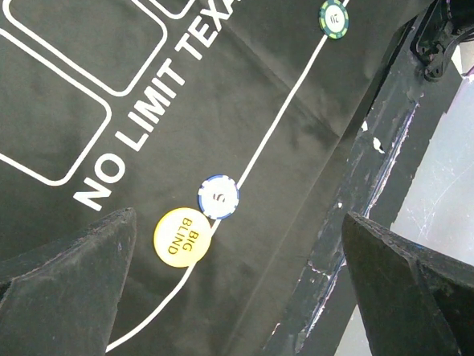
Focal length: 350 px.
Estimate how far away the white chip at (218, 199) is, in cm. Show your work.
Actual size ≈ 3.9 cm
Edge pixels: (218, 175), (218, 218)
Apparent size = 218 − 175 = 43 px
Distance = focal length × actual size / apparent size = 350 × 3.9 / 43 = 31.7 cm
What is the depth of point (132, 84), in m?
0.267
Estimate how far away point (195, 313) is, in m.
0.310
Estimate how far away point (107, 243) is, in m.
0.119
